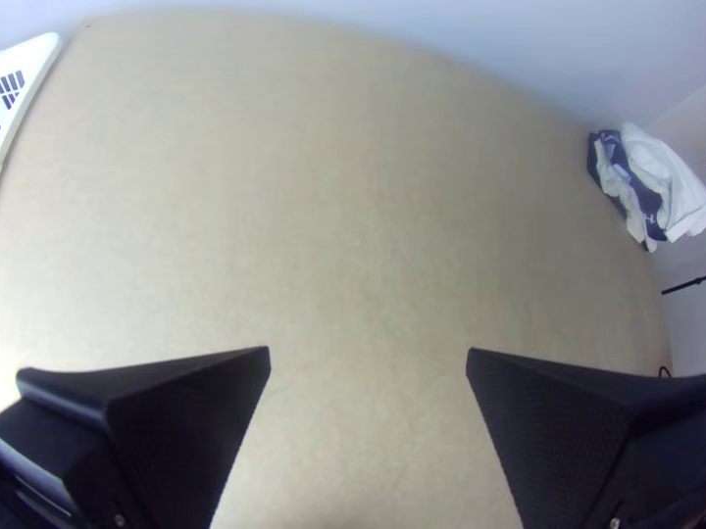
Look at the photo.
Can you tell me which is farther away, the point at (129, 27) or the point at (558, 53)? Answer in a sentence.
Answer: The point at (558, 53) is further away.
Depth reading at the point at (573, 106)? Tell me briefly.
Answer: 71.9 centimeters, roughly.
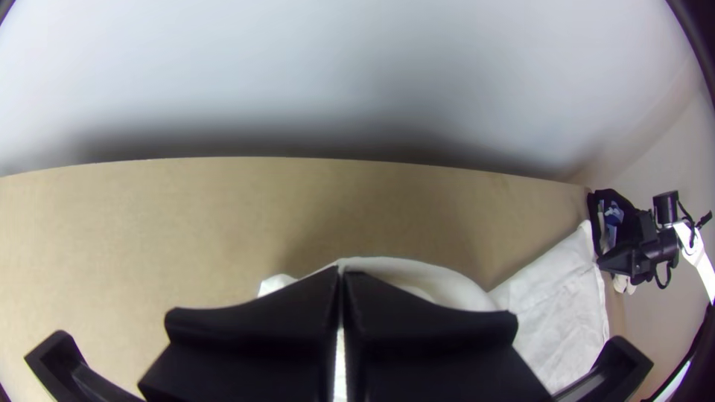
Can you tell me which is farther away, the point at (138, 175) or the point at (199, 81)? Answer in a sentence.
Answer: The point at (199, 81) is further away.
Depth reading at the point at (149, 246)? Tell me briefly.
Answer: 13.0 centimeters, roughly.
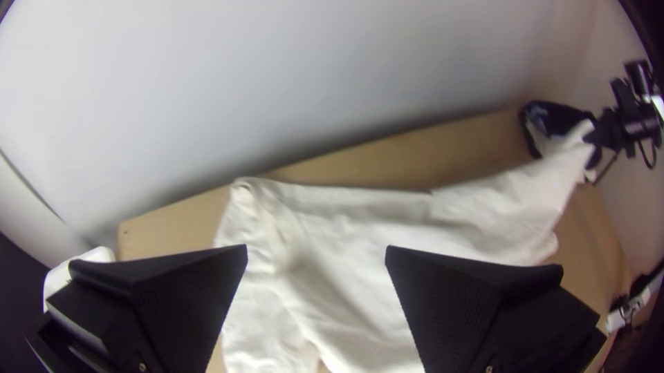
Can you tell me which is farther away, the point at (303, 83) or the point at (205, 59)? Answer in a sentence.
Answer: The point at (303, 83) is further away.
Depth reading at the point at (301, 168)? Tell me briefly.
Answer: 41.2 centimeters, roughly.
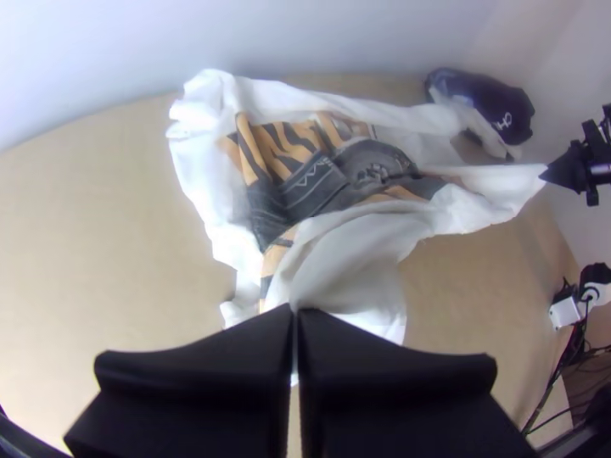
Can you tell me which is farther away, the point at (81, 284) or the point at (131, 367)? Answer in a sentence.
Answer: The point at (81, 284) is further away.
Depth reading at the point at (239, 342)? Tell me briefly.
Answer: 6.2 centimeters, roughly.
